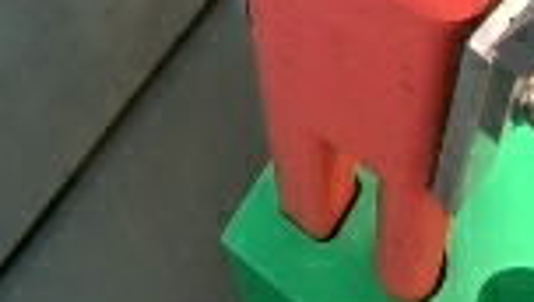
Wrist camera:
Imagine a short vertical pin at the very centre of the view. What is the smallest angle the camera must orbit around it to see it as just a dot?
39°.
